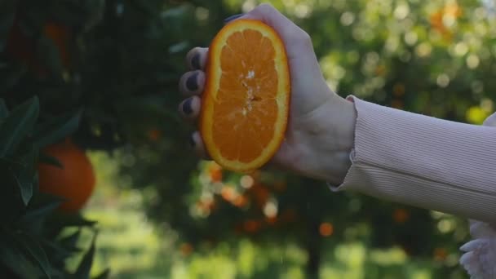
[INFO] the whole orange on tree seen at [68, 175] physical width: 6.3 centimeters
